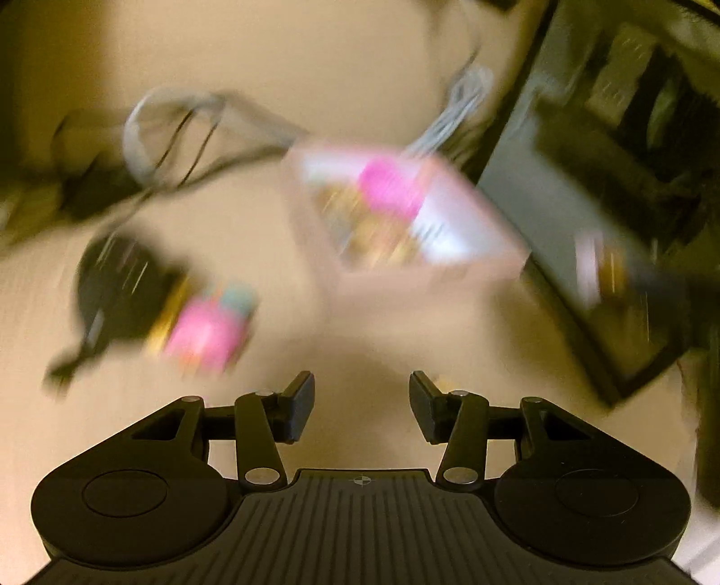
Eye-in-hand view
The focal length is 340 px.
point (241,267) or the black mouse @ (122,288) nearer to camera the black mouse @ (122,288)
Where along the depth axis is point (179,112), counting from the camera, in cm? 28.7 cm
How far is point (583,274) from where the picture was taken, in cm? 29.1 cm
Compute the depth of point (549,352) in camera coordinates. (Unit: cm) 30.6 cm
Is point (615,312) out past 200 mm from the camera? yes
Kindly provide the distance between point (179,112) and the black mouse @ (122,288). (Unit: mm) 249 mm
